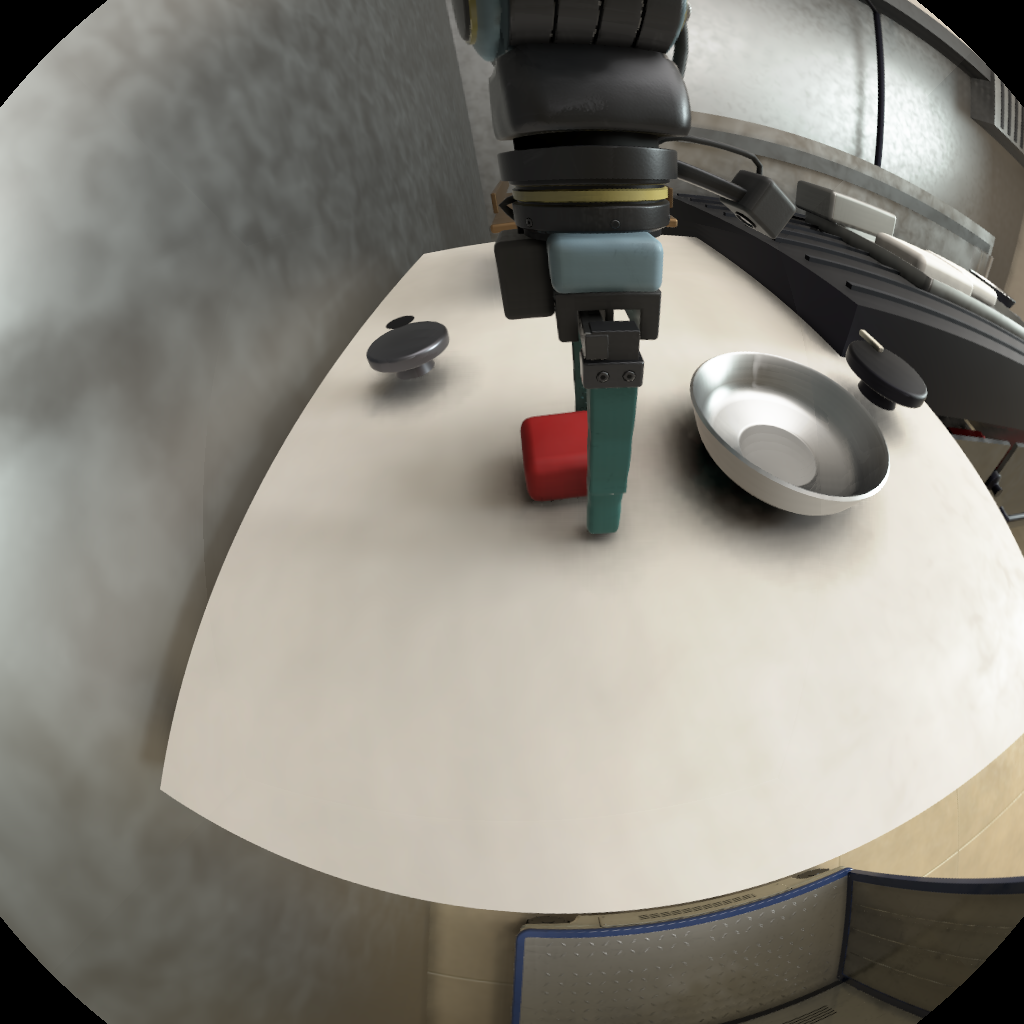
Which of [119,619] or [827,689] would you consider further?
[119,619]

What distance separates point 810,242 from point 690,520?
0.685 metres

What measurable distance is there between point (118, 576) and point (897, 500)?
0.599 meters

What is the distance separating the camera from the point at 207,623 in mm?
215

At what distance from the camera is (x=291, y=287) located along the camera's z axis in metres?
0.404

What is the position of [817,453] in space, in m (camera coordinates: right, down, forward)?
(0.223, -0.043, 0.225)

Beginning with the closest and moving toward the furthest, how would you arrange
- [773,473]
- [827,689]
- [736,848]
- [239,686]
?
[736,848]
[827,689]
[239,686]
[773,473]

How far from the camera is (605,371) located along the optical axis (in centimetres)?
12.9

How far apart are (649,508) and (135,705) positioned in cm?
41.4

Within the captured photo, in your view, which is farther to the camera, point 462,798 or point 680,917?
point 680,917

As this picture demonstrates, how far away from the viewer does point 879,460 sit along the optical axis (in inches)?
6.89

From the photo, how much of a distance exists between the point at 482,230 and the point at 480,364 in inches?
83.35

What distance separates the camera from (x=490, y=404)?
0.312 m

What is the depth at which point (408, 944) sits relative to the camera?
0.451 metres

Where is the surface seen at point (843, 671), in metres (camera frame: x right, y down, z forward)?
(0.175, 0.084, 0.144)

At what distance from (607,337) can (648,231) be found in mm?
48

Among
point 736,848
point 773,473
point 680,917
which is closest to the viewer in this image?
point 736,848

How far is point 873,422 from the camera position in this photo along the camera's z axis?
0.617 feet

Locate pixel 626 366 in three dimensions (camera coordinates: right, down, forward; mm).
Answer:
(40, -51, 126)

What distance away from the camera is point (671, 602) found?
18.9cm

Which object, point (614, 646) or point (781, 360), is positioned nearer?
point (614, 646)

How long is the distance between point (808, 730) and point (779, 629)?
5.7 cm

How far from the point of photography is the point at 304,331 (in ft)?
1.467
